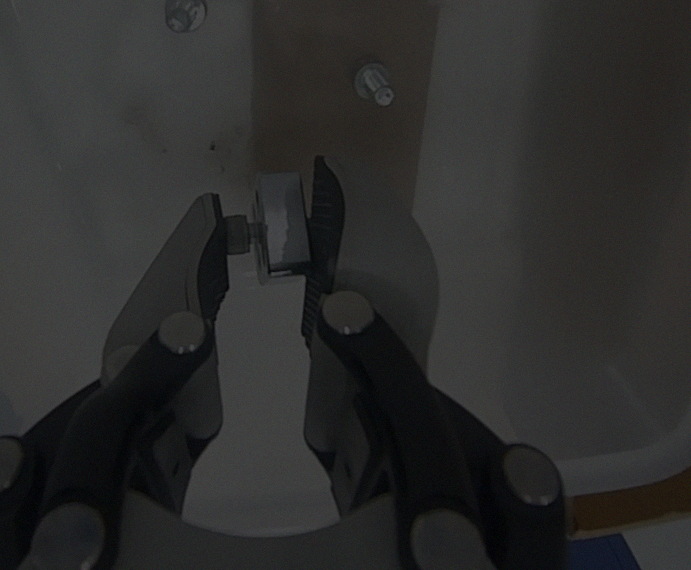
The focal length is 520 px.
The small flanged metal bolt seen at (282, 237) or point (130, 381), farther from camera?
The small flanged metal bolt seen at (282, 237)
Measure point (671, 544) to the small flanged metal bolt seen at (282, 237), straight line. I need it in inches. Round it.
Roughly 103 inches
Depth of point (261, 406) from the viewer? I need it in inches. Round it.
Roughly 11 inches
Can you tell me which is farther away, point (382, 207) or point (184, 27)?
Point (184, 27)
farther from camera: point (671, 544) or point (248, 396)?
Point (671, 544)
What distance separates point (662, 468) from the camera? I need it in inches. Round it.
Roughly 6 inches
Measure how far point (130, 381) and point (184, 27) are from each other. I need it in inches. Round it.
Roughly 5 inches
